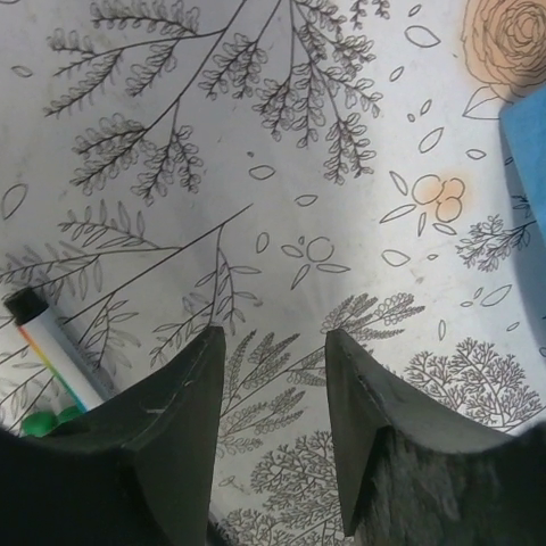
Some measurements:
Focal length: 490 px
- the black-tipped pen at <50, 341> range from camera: 13.8 cm
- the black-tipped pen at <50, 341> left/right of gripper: left
